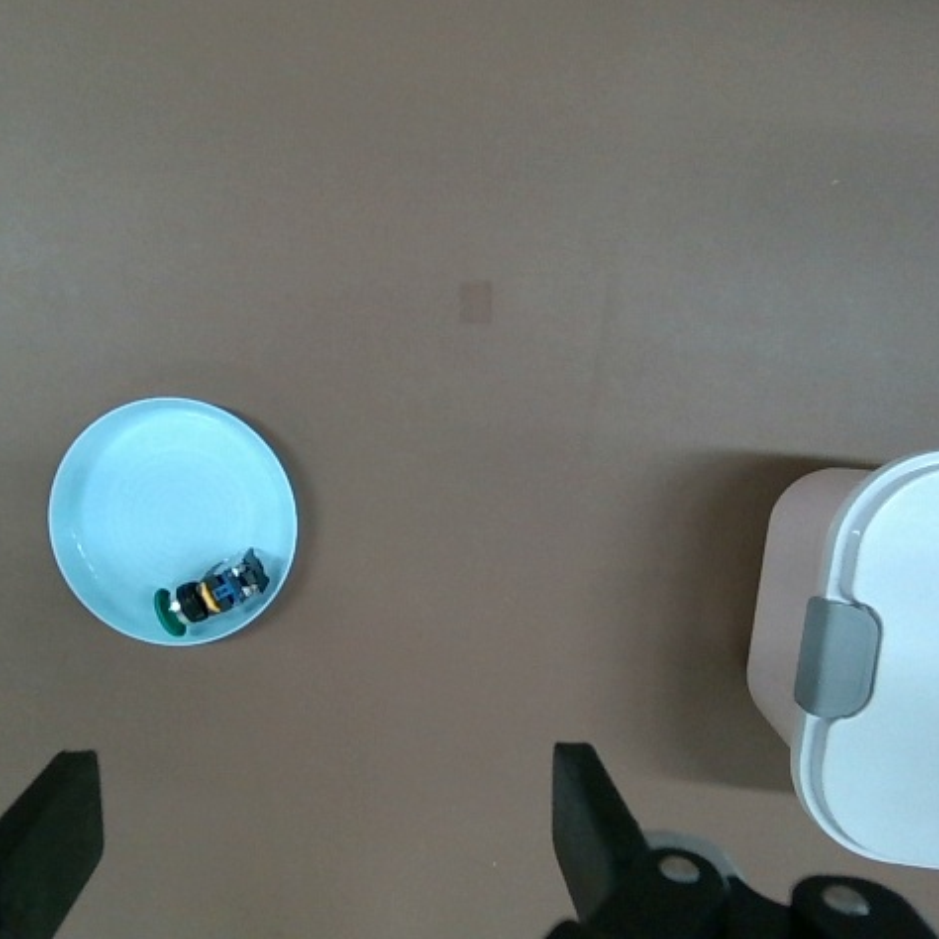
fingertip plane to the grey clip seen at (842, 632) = 25 cm
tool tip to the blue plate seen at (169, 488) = 44 cm
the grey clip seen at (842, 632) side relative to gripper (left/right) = Right
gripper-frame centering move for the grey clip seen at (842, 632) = Right by 26 cm; down by 5 cm
